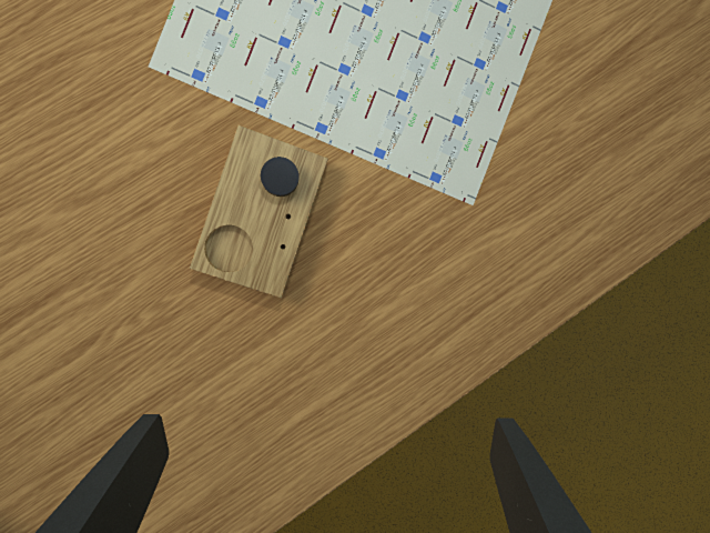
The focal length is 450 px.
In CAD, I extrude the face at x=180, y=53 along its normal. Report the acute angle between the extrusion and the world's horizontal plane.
90 deg
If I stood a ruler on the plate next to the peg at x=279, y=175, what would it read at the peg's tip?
1 centimetre
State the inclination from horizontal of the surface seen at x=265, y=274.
0 deg
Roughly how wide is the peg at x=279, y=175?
3 centimetres
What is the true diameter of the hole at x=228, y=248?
4 centimetres
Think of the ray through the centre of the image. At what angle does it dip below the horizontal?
82 deg
